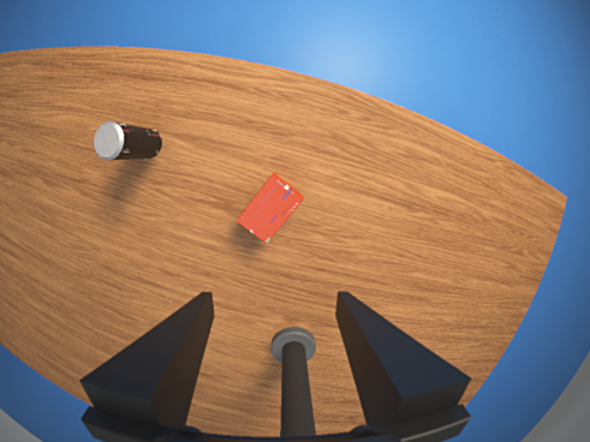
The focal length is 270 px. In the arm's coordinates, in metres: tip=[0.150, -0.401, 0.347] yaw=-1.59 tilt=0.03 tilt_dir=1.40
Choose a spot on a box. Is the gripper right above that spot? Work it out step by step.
Box: pixel (270, 208)
Spot straight below the gripper: (280, 201)
Error right in the picture ≈ -0.013 m
Error up in the picture ≈ -0.010 m
Picture right, in the arm's axes = (cos(yaw), sin(yaw)) = (cos(-1.59), sin(-1.59)) = (-0.019, -1.000)
Picture up, in the arm's axes = (-sin(yaw), cos(yaw)) = (1.000, -0.019)
Move = error right × picture right + error up × picture up = -0.013 × (-0.019, -1.000) + (-0.010) × (1.000, -0.019) = (-0.010, 0.013) m
Goal = tip + move = (0.150, -0.401) + (-0.010, 0.013) = (0.140, -0.388) m
Length of the move = √((-0.010)² + 0.013²) = 0.016 m
Lined up (within 0.02 m)? 0.016 < 0.02, so yes
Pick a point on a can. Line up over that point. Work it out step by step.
Can: pixel (126, 142)
Spot straight below the gripper: (280, 201)
Error right in the picture ≈ -0.205 m
Error up in the picture ≈ 0.090 m
Picture right, in the arm's axes = (cos(yaw), sin(yaw)) = (cos(-1.59), sin(-1.59)) = (-0.019, -1.000)
Picture up, in the arm's axes = (-sin(yaw), cos(yaw)) = (1.000, -0.019)
Move = error right × picture right + error up × picture up = -0.205 × (-0.019, -1.000) + 0.090 × (1.000, -0.019) = (0.094, 0.203) m
Goal = tip + move = (0.150, -0.401) + (0.094, 0.203) = (0.244, -0.198) m
Length of the move = √(0.094² + 0.203²) = 0.224 m
Lined up before the move (within 0.02 m)? 0.224 ≥ 0.02, so no
